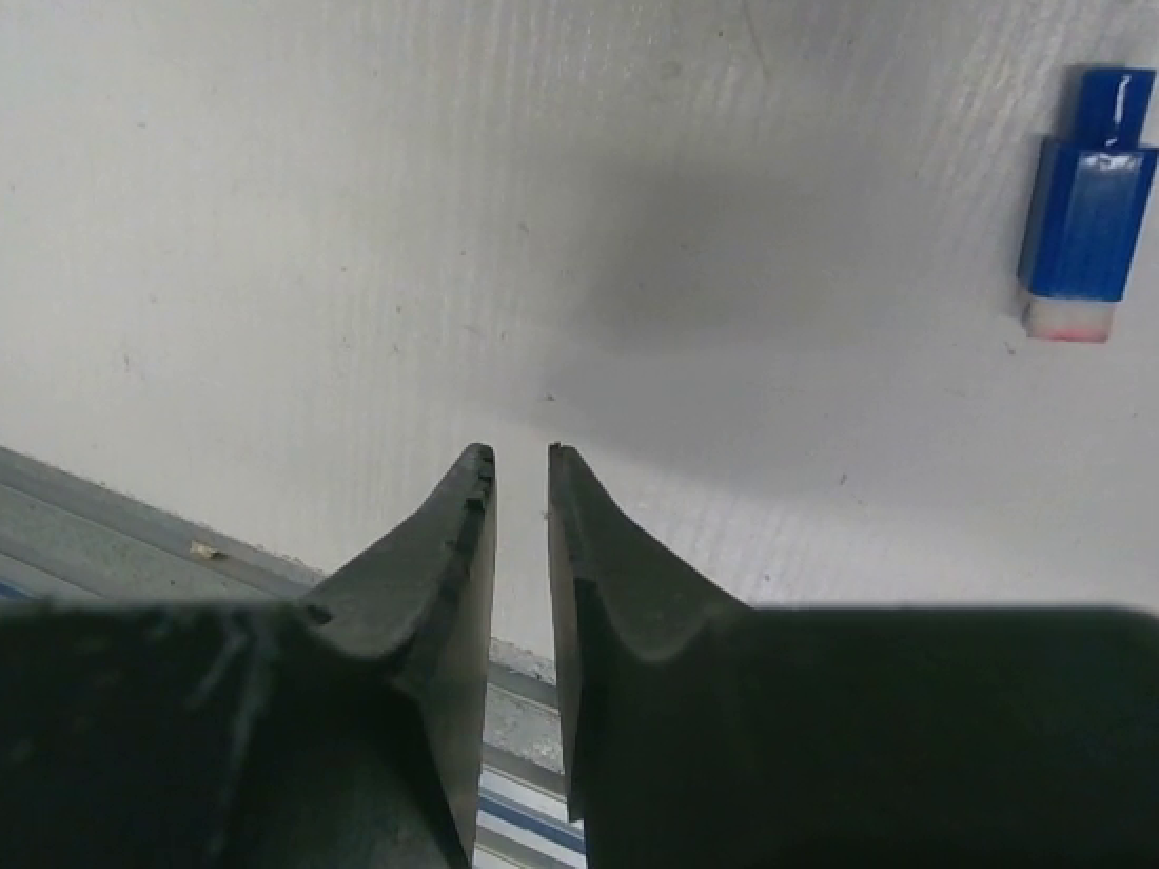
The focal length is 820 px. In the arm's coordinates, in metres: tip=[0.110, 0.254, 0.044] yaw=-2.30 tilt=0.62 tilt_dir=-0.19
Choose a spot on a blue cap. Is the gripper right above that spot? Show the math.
Blue cap: at (1096, 174)
Where the gripper would land: (568, 409)
Gap right in the picture ≈ 0.083 m
Gap up in the picture ≈ 0.054 m
Picture right, in the arm's axes = (cos(yaw), sin(yaw)) = (cos(-2.30), sin(-2.30)) = (-0.666, -0.746)
Picture up, in the arm's axes = (-sin(yaw), cos(yaw)) = (0.746, -0.666)
Move = gap right · picture right + gap up · picture up = 0.083 · (-0.666, -0.746) + 0.054 · (0.746, -0.666) = (-0.015, -0.098) m
New position = tip + move = (0.110, 0.254) + (-0.015, -0.098) = (0.095, 0.156) m
Length of the move = √((-0.015)² + (-0.098)²) = 0.099 m
Lined up (within 0.02 m)? 0.099 ≥ 0.02, so no
